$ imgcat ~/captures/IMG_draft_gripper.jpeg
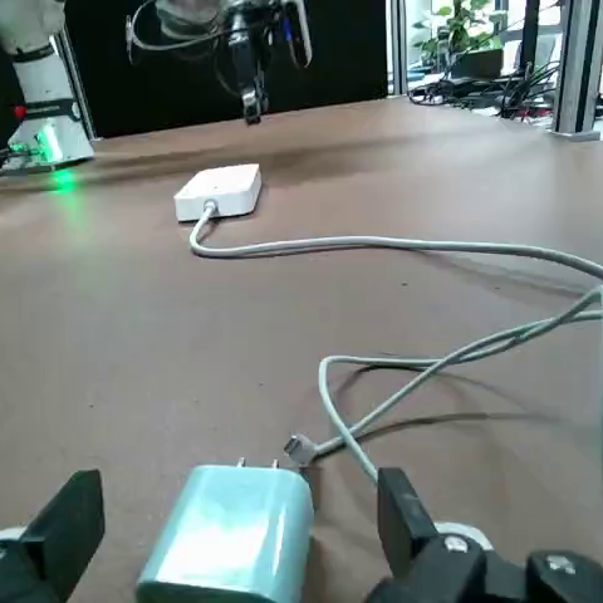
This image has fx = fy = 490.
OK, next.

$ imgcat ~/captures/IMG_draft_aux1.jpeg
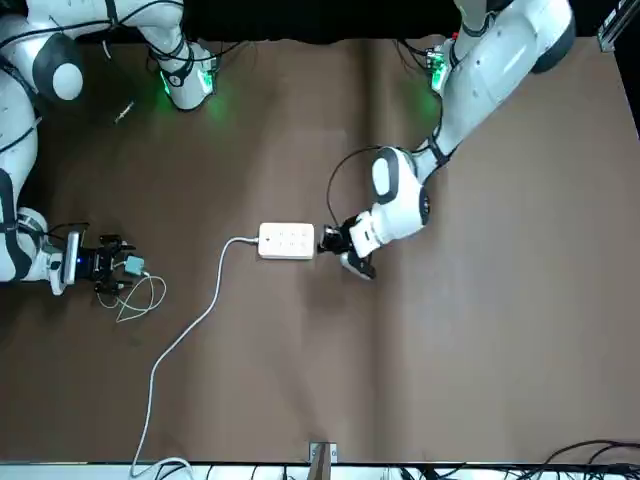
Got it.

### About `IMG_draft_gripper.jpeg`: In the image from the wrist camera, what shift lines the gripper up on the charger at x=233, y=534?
0.002 m left, 0.008 m down

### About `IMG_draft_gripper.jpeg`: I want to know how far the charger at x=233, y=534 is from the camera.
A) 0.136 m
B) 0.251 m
A

